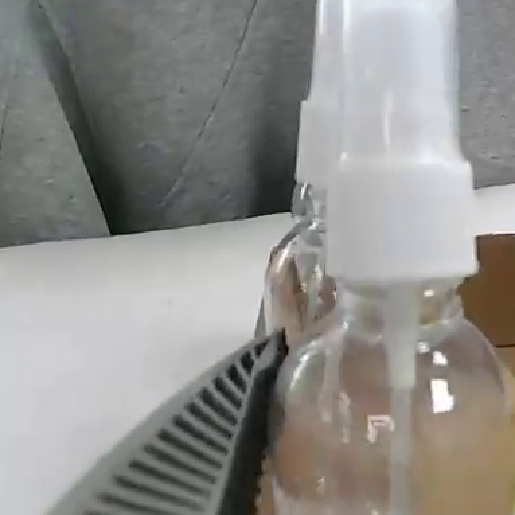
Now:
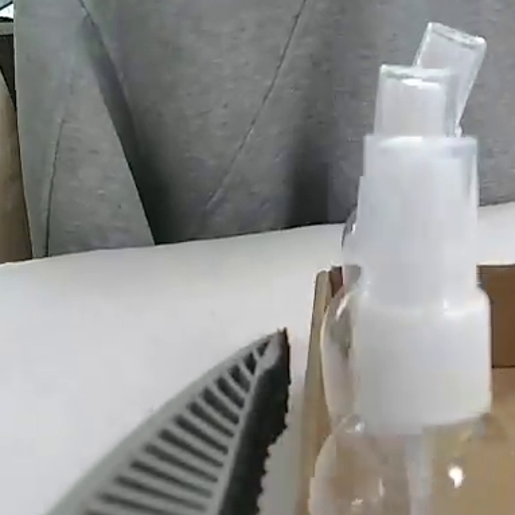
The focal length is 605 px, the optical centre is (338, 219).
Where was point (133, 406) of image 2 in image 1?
[74, 406]
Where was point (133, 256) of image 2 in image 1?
[86, 246]
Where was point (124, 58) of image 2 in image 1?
[74, 42]
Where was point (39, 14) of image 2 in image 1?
out of view
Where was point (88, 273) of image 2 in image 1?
[35, 270]
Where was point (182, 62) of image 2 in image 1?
[135, 46]
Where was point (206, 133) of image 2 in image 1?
[163, 123]
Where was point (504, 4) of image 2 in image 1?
out of view
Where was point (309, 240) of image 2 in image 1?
[274, 232]
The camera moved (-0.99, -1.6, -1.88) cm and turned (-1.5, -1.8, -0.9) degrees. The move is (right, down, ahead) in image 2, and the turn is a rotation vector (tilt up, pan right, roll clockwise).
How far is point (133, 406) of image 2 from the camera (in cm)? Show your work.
Same point in image 1: (74, 406)
Lens distortion: small
Without the rotation = (74, 406) rotated by (1.5, 1.8, 0.9) degrees = (96, 383)
Parallax in x = 96 - 133 = -37 px
Pixels from centre = 96 - 338 = -242 px
Depth = (focal length · move right - pixels from centre · move ahead) / parallax = (605 · (-0.99) - (-242) · (-1.88)) / (-37) = (-598.95 - 454.96) / (-37) = -1053.91 / (-37) = 28.5 cm
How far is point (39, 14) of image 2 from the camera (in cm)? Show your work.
Same point in image 1: out of view, so can't triangulate
Depth ≈ 37.7 cm
